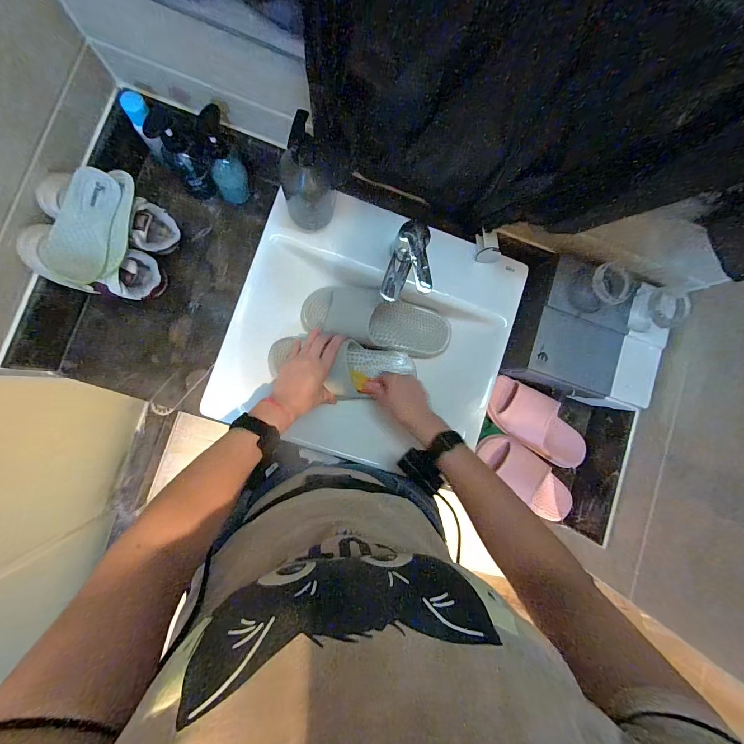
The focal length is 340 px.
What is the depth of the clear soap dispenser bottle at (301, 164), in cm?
45.8
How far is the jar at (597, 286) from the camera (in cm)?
57.3
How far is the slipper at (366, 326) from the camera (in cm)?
58.9
